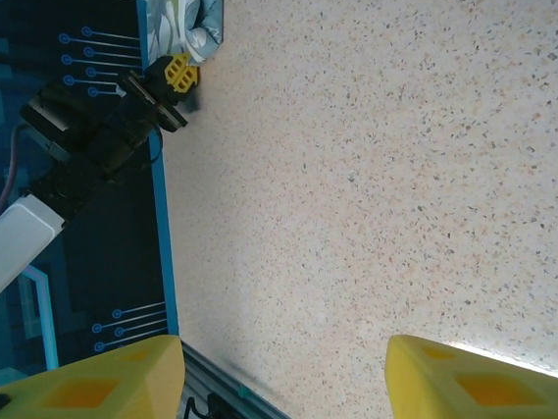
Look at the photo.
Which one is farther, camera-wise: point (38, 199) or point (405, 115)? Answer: Point (38, 199)
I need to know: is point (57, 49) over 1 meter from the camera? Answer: No
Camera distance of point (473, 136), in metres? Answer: 0.254 meters
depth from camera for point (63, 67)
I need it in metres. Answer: 0.687 meters
